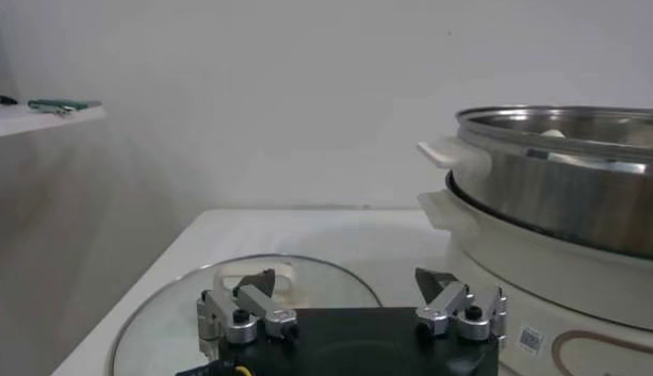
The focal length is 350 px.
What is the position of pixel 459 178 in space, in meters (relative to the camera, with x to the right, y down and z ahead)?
(0.131, -0.009, 0.344)

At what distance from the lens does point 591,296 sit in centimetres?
24.7

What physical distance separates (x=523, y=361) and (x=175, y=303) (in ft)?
1.219

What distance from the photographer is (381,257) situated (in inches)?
20.74

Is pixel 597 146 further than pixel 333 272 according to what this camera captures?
No

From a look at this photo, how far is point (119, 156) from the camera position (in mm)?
685

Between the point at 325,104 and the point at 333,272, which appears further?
the point at 325,104

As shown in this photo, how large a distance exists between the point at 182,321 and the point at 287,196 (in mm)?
350

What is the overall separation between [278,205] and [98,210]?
37.9 cm

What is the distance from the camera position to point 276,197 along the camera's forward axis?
2.310ft

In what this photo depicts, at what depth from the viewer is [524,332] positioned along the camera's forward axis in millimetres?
287

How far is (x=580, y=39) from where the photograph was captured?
59.7cm

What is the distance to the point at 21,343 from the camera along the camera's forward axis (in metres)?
0.844

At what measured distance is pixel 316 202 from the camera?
0.705 metres

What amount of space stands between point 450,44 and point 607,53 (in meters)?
0.275

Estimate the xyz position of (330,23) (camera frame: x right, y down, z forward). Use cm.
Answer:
(0.7, -28.0, 60.0)

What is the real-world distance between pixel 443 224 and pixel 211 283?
0.998 feet

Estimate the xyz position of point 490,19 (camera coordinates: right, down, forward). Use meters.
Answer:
(0.278, -0.285, 0.590)

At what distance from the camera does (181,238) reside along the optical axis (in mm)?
584

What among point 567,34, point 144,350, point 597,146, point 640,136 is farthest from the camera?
point 567,34

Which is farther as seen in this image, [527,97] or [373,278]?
[527,97]

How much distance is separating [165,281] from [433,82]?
538mm

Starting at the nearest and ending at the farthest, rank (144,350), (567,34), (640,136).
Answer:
(144,350) < (640,136) < (567,34)
